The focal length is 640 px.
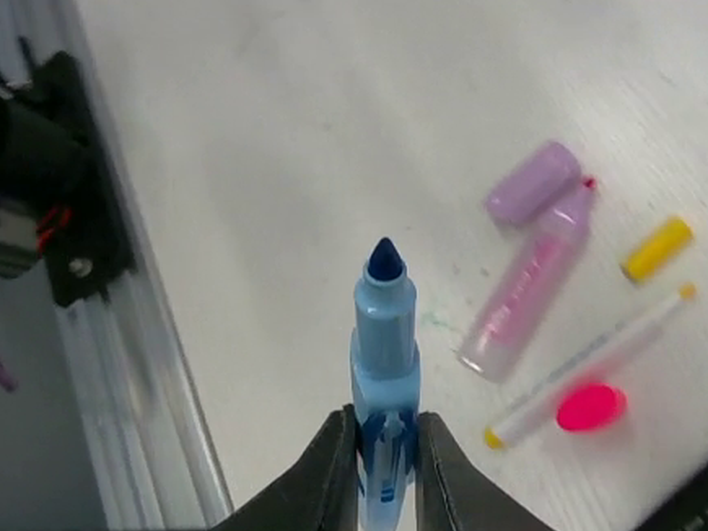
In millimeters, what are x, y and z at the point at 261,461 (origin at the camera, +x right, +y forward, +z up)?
(-51, 348, -108)

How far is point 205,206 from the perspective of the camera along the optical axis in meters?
0.412

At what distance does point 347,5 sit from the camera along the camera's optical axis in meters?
0.390

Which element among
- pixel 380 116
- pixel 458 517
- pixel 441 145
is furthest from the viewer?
pixel 380 116

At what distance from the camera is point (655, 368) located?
260mm

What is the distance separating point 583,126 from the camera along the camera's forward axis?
301mm

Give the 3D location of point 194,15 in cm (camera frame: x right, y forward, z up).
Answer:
(-10.8, 45.7, 17.0)

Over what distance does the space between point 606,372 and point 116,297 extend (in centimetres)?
31.3

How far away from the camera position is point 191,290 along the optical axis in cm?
40.3

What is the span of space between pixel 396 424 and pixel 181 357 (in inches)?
11.59

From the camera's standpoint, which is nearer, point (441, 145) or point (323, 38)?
point (441, 145)

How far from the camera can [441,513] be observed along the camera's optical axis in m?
0.082

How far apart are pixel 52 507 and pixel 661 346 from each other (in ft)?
1.263

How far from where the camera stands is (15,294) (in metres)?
0.484

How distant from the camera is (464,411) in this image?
0.298 m

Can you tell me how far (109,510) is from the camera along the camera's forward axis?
0.392 meters

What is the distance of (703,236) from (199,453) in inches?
11.26

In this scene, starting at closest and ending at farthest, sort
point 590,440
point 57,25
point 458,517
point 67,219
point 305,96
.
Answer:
point 458,517
point 590,440
point 305,96
point 67,219
point 57,25

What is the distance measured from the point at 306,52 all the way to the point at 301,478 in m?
0.342

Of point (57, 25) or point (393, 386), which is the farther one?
point (57, 25)

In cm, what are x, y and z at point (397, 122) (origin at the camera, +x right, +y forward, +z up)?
(2.4, 35.3, 7.7)

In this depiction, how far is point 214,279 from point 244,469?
11.6 centimetres

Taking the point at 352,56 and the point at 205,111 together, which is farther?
the point at 205,111
